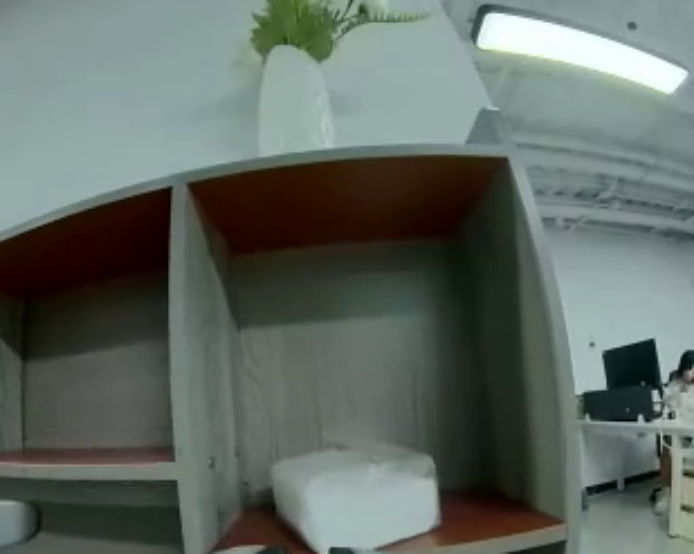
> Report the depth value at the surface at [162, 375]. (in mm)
roughly 314 mm
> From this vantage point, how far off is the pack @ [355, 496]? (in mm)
roughly 173 mm
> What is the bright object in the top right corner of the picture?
It is a ceiling light that is switched on.
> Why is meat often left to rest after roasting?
So it keeps its juices when cut
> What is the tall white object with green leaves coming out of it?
It is a vase holding a plant or flowers.
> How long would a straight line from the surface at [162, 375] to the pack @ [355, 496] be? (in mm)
roughly 249 mm
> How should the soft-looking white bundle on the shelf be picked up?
Grip it gently around its sides so it isn't crushed or torn, then lift it clear of the shelf.
